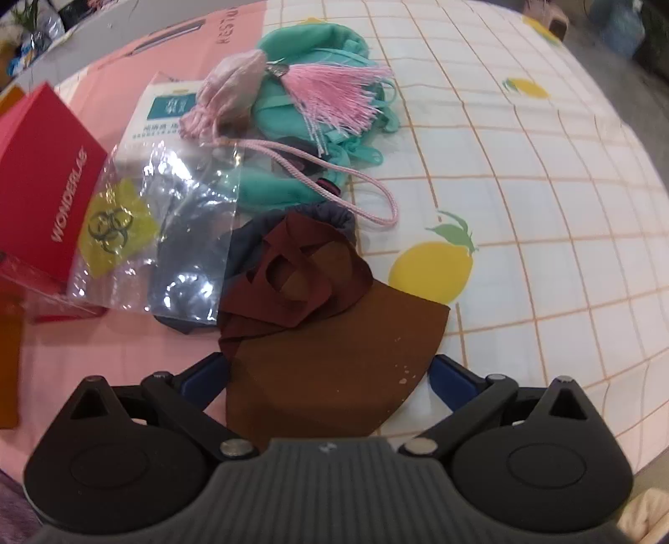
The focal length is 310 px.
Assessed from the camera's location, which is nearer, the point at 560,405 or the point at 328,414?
the point at 560,405

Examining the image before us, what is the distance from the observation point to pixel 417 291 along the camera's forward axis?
0.165 metres

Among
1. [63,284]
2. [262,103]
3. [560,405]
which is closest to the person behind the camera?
[560,405]

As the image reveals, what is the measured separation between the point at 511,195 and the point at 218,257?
18.4 centimetres

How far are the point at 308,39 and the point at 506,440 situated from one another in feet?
0.861

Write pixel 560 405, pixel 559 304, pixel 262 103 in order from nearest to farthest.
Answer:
pixel 560 405 < pixel 559 304 < pixel 262 103

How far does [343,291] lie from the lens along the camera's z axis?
153mm

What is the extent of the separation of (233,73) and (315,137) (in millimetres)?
63

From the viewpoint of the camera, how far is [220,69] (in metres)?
0.144

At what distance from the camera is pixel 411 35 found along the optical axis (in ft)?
0.797

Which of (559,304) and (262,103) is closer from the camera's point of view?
(559,304)

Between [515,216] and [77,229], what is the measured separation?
279 mm

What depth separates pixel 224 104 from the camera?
0.157 meters

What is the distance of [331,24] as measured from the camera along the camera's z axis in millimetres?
186

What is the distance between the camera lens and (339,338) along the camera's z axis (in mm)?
151

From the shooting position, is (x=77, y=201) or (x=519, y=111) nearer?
(x=77, y=201)

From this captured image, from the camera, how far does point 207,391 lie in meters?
0.116

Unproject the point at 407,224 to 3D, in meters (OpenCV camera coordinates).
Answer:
(0.045, -0.033, 0.177)

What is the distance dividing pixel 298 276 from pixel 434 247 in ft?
0.260

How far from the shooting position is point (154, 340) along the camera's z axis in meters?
0.167

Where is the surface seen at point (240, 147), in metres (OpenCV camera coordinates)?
(-0.049, -0.073, 0.157)

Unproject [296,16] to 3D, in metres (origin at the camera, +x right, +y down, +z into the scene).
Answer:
(-0.038, -0.301, 0.262)

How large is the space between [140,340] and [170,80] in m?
0.218
